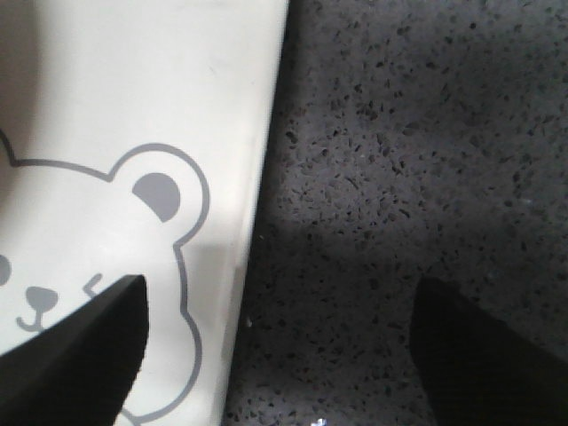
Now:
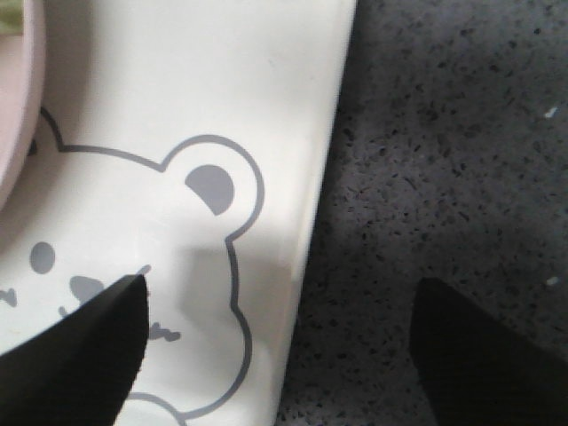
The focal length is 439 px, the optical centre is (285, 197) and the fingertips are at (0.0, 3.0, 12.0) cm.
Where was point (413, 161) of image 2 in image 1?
[354, 160]
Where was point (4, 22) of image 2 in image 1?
out of view
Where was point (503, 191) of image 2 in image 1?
[442, 187]
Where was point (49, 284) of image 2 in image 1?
[6, 295]
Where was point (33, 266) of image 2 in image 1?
out of view
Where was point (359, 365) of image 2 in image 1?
[309, 364]
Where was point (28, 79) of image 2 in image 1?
out of view
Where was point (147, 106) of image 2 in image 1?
[95, 118]
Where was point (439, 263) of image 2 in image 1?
[382, 260]
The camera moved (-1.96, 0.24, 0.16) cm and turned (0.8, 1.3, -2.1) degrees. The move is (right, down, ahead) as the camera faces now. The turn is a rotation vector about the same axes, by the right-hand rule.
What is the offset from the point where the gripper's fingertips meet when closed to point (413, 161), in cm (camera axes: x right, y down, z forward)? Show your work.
Same point in image 1: (354, 160)
Lens distortion: small
Without the rotation = (354, 160) rotated by (-0.8, -1.3, 2.1) degrees = (345, 169)
Disparity in x = 345 - 413 = -68 px
Pixels from centre = 345 - 285 = 60 px
Depth = (focal length * move right - pixels from centre * move ahead) / disparity = (439 * (-1.96) - 60 * 0.16) / (-68) = (-860.44 - 9.6) / (-68) = -870.04 / (-68) = 12.8 cm
Right of the camera = (x - centre x) * depth / focal length = (413 - 285) * 12.8 / 439 = 3.7 cm
Down from the camera = (y - centre y) * depth / focal length = (161 - 197) * 12.8 / 439 = -1.0 cm
From the fingertips = (right, down, depth) - fingertips = (3.7, -1.0, 12.8) - (0.0, 3.0, 12.0) = (3.7, -4.0, 0.8) cm
Between the fingers? no
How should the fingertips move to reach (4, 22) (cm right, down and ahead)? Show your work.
Same point in image 1: out of view, so can't triangulate
Depth by eye ≈ 13.0 cm
Right of the camera = (x - centre x) * depth / focal length = (4 - 285) * 13.0 / 439 = -8.3 cm
Down from the camera = (y - centre y) * depth / focal length = (22 - 197) * 13.0 / 439 = -5.2 cm
From the fingertips = (right, down, depth) - fingertips = (-8.3, -5.2, 13.0) - (0.0, 3.0, 12.0) = (-8.3, -8.2, 1.0) cm
Between the fingers? no
